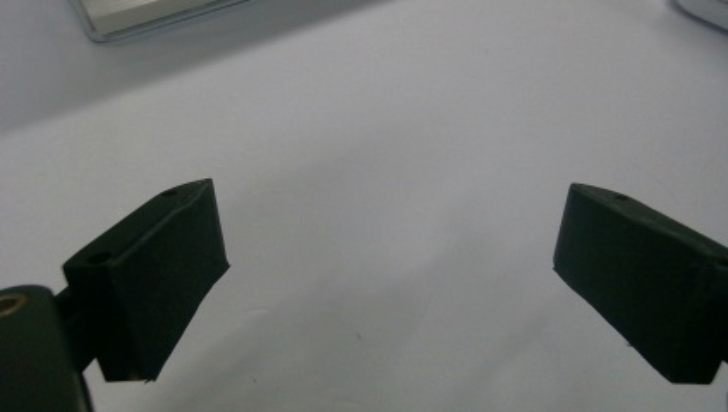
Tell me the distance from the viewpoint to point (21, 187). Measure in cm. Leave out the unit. 15.0
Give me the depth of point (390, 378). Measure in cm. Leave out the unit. 12.0
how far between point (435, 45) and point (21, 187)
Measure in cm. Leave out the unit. 21.2
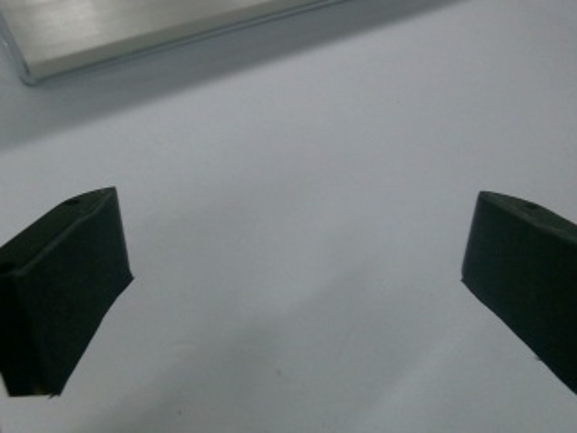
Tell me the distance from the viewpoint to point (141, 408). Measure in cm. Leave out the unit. 12.5
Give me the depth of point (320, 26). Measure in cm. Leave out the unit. 29.5
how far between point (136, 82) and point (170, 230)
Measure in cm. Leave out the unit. 11.3
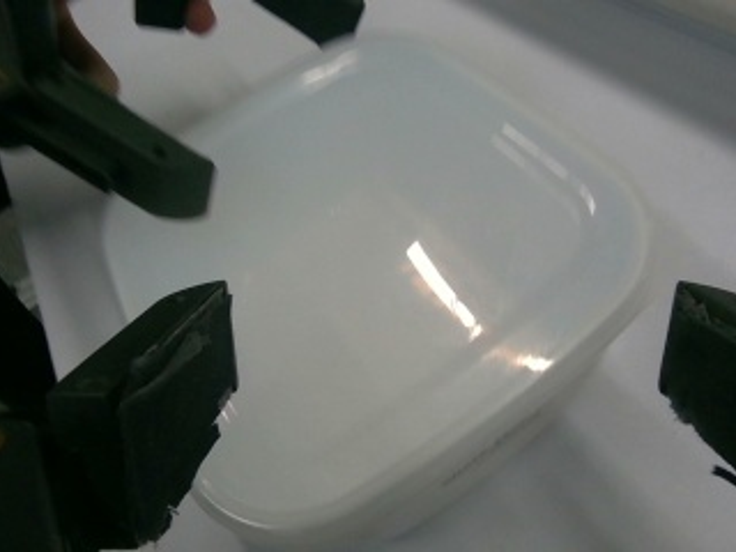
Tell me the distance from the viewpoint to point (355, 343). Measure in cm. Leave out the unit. 17.9
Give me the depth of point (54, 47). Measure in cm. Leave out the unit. 11.9
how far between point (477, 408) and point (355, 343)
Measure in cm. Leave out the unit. 4.8
